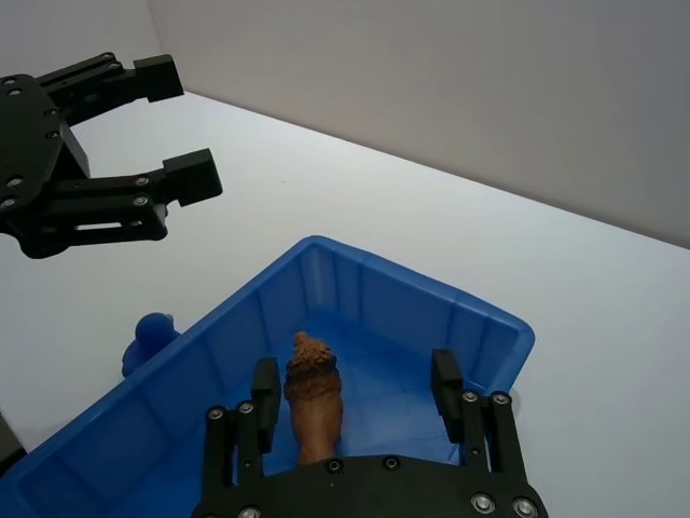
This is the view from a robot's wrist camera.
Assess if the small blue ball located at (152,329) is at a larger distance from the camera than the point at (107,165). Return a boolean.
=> false
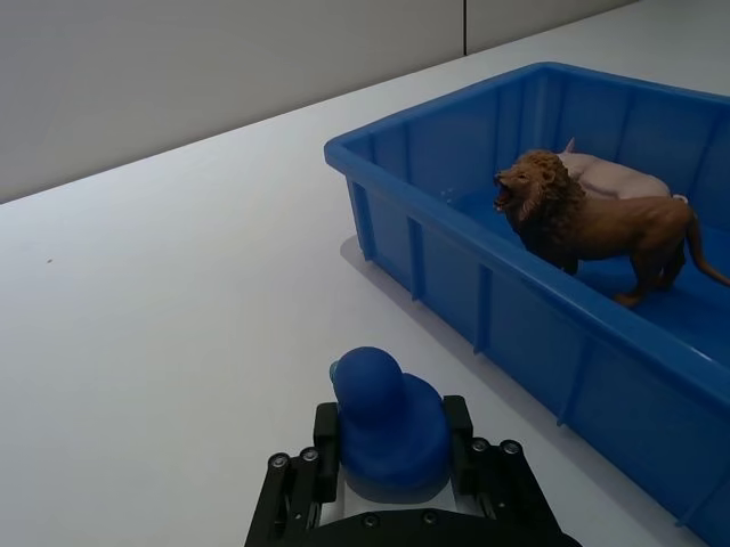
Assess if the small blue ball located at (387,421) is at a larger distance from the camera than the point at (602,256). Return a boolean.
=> false
